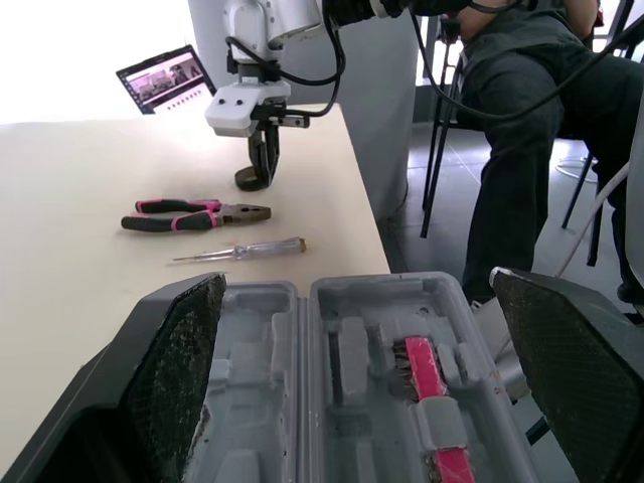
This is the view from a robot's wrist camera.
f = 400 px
> Looking at this photo, what's the depth of the lit screen located at (166, 77)? No need to be exact.
911 mm from the camera.
> Is the spot at (476, 387) set back farther from the camera than the spot at (358, 244)? True or false?
false
> What is the distance between the spot at (160, 55) and the lit screen located at (166, 77), measured point to point? No need to be exact.
I'd say 54 mm.
> Can you tell how far the spot at (354, 378) is from the camera? No need to be exact.
It's roughly 247 mm from the lens.
> what is the distance from camera to the spot at (160, 55) minus the distance to the spot at (510, 315)
No need to be exact.
My estimate is 814 mm.
> What's the depth of the spot at (236, 460) in this frame? No need to be exact.
That's 212 mm.
> distance camera the spot at (311, 422)
No need to be exact.
Maybe 220 mm.
